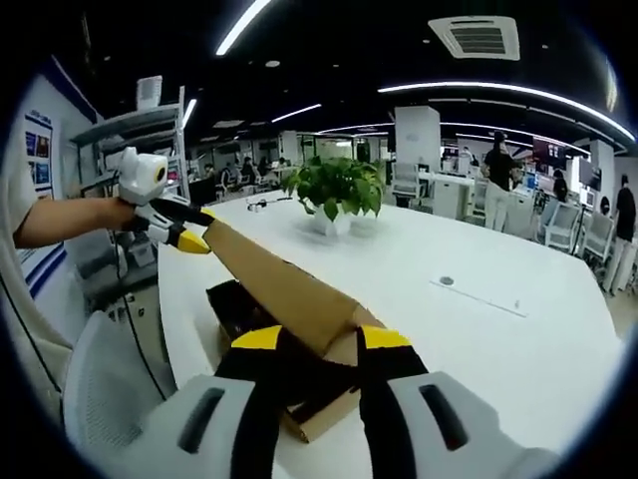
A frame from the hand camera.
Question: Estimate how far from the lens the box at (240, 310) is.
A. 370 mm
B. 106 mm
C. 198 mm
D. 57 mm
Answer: A

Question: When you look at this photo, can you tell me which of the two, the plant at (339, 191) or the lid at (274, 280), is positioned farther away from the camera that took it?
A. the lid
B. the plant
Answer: B

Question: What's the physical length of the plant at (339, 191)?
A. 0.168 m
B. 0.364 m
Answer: B

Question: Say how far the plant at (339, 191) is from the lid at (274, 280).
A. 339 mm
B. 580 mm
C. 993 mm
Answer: B

